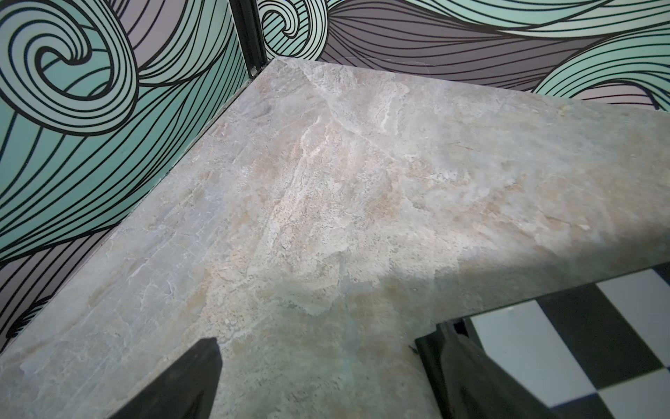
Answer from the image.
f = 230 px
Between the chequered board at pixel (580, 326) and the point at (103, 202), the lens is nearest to the chequered board at pixel (580, 326).
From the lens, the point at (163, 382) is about 70 millimetres away.
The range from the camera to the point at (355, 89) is 326 millimetres.
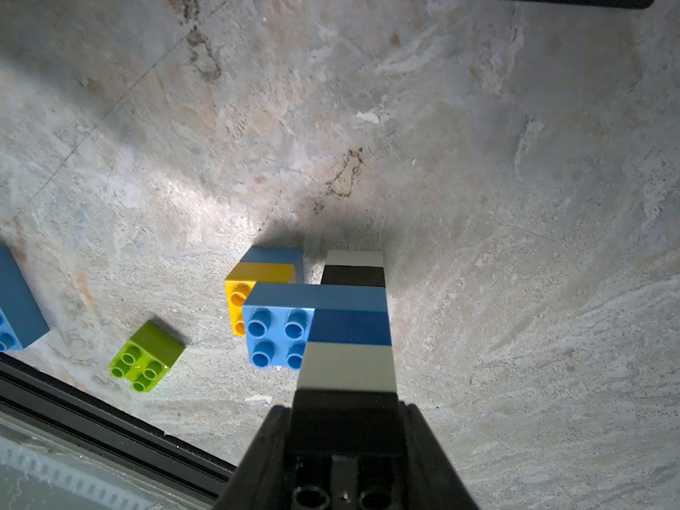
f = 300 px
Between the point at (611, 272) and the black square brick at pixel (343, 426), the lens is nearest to the black square brick at pixel (343, 426).
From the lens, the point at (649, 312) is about 197 millimetres away.
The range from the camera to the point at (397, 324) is 207 millimetres.
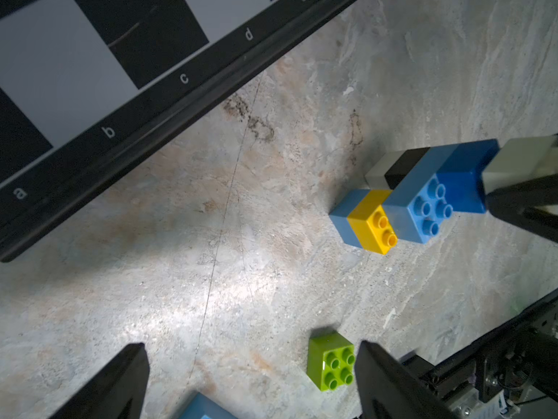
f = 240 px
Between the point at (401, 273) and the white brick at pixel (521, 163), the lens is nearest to the white brick at pixel (521, 163).
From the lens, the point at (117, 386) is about 68 millimetres away.
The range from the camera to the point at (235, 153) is 163 millimetres.
